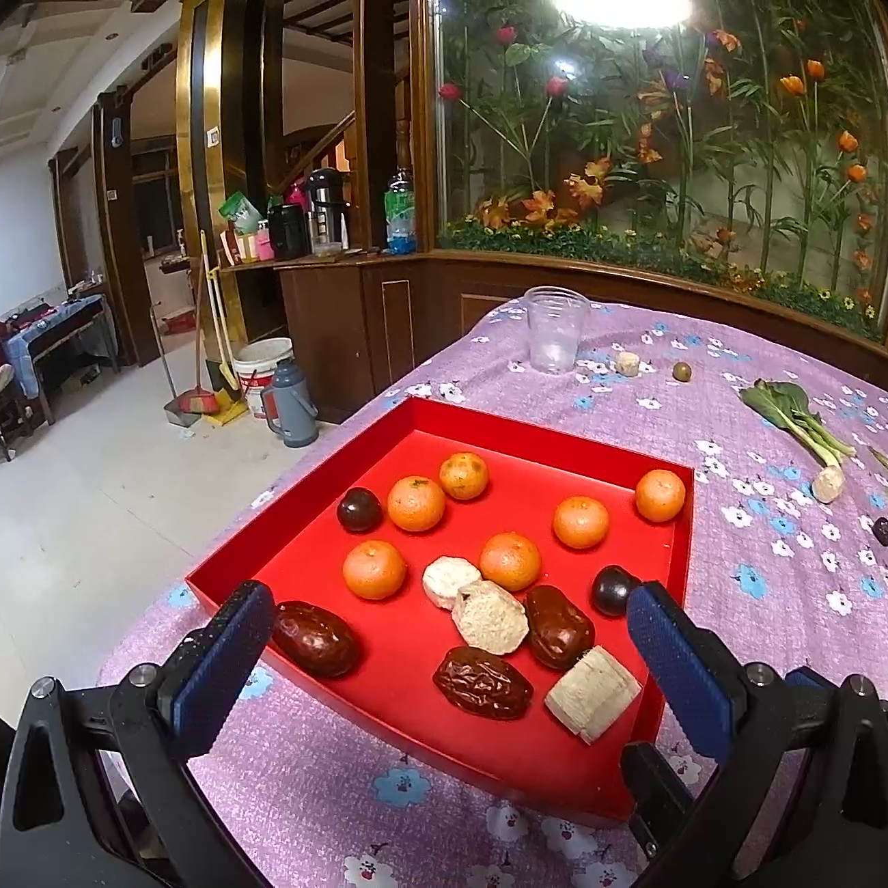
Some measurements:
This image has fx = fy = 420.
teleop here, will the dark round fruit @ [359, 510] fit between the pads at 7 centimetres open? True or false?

true

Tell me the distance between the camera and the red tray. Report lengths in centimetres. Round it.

25

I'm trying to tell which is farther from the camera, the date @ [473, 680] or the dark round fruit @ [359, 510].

dark round fruit

